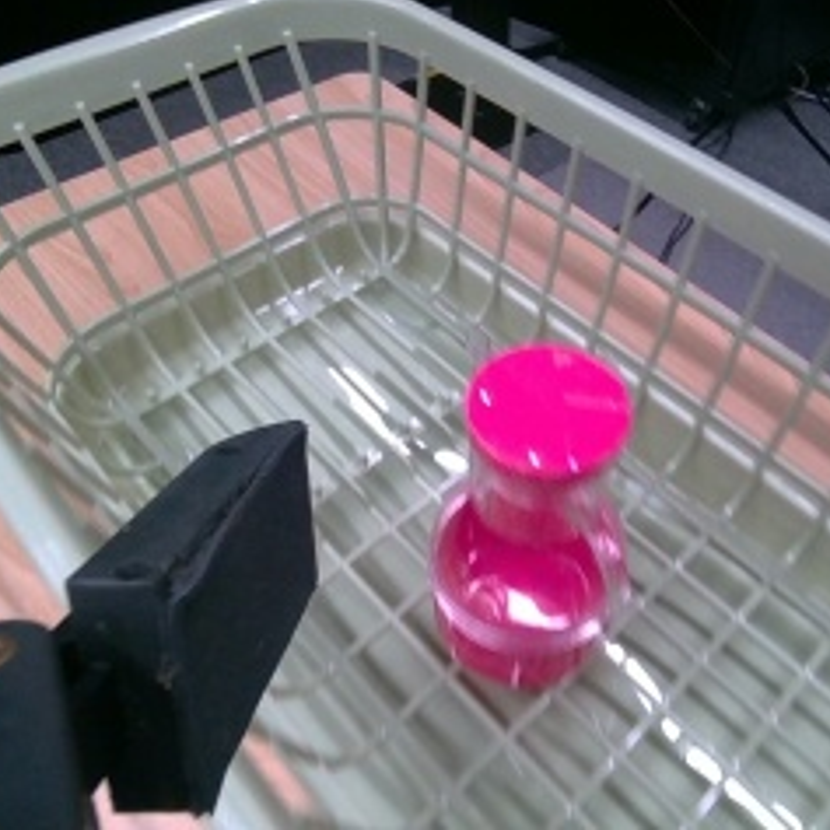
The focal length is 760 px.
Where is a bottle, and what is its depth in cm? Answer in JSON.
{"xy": [530, 534], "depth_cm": 21.1}
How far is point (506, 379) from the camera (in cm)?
19.8
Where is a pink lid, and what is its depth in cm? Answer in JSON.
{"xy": [551, 397], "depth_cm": 19.4}
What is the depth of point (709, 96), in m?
1.618
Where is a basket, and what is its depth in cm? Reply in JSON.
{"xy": [162, 295], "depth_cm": 33.6}
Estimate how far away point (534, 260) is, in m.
0.437
